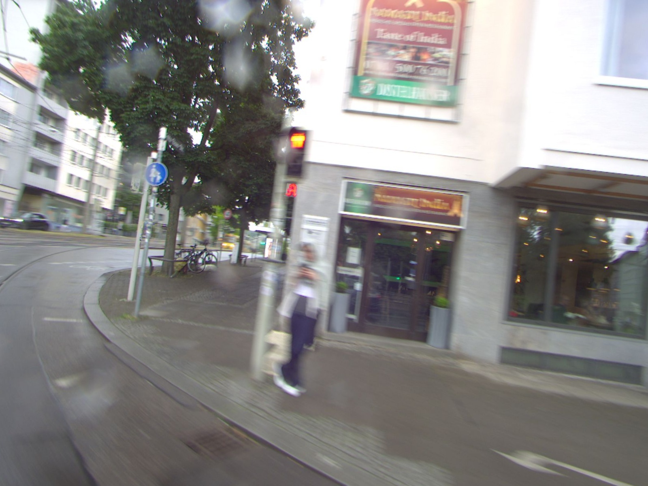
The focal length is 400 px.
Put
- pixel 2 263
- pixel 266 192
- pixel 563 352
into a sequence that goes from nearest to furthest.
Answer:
pixel 563 352 → pixel 2 263 → pixel 266 192

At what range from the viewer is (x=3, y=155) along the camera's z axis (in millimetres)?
40324

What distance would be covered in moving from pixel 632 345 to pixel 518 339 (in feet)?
6.43

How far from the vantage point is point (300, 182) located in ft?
15.2

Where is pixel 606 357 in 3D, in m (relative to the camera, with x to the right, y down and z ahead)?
(5.02, 1.96, 7.01)

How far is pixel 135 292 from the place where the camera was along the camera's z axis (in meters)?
9.08

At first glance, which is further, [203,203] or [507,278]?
[203,203]

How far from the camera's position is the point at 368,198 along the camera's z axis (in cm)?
753

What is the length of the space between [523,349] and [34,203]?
180 ft

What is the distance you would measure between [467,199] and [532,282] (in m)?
6.25

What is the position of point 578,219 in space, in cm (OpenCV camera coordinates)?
(556, -49, 872)

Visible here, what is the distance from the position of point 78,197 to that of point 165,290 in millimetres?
49735

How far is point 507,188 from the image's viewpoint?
7336 mm

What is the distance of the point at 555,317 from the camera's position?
8.09 meters

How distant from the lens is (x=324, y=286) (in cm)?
441

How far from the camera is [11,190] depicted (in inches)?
1641

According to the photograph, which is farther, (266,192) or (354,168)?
(266,192)

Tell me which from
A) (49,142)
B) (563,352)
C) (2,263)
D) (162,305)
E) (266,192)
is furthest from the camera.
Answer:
(49,142)

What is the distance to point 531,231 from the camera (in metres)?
10.8

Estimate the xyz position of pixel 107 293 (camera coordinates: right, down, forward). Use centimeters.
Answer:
(-495, 112, 914)

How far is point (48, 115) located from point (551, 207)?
55110mm

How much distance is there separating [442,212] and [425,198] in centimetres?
40

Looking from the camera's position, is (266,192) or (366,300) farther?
(266,192)
